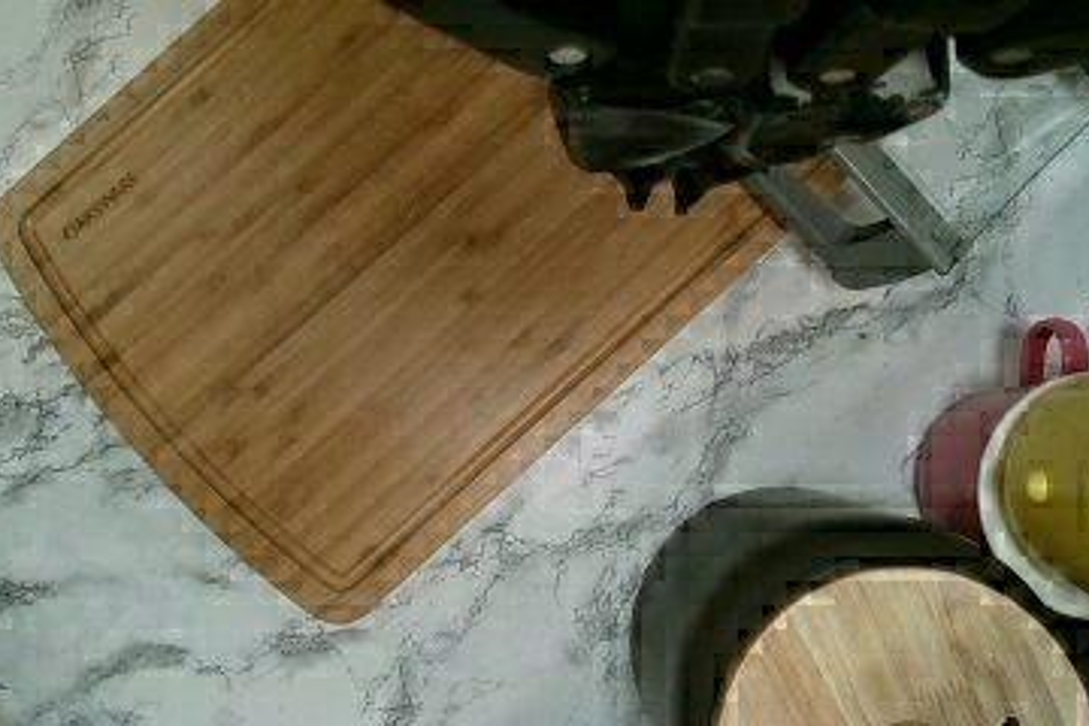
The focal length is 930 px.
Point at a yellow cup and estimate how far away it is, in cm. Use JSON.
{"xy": [1069, 485], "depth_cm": 36.5}
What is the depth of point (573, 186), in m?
0.495
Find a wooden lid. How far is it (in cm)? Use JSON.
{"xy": [887, 651], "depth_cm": 35.7}
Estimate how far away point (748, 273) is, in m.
0.510
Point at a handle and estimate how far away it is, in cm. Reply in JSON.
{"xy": [857, 228], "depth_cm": 47.3}
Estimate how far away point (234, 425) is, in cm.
49.5
